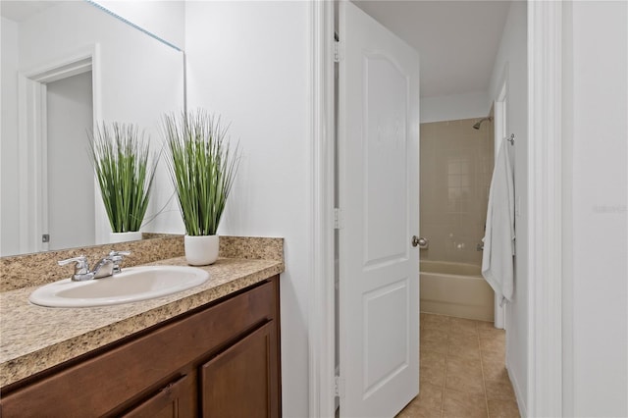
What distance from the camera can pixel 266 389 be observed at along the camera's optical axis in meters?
1.35

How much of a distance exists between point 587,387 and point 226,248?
4.75 ft

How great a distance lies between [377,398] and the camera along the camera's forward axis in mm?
1686

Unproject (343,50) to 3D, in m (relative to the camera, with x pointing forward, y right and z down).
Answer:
(1.51, 0.14, -0.72)

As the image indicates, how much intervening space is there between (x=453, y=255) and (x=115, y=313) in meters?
3.86

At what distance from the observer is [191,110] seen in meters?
1.72

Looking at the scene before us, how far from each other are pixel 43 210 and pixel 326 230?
1047mm

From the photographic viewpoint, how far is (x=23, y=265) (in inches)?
42.3

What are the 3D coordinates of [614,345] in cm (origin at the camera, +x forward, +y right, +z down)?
(83, 75, 34)

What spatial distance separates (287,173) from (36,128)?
2.99ft

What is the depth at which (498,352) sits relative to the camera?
2582mm

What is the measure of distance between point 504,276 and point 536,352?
96 centimetres

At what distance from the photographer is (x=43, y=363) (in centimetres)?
63

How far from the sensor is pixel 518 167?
1868 mm

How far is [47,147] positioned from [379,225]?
4.61 ft

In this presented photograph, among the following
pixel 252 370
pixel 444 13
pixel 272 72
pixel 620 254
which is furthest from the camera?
pixel 444 13

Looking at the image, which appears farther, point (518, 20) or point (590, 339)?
point (518, 20)

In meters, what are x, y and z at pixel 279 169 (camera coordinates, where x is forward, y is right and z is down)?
(1.51, -0.16, -0.18)

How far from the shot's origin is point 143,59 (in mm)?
1559

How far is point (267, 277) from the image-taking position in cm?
136

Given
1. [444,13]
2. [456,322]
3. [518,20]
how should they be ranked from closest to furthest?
1. [518,20]
2. [444,13]
3. [456,322]

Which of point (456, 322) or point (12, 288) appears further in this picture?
point (456, 322)

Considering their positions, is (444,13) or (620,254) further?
(444,13)
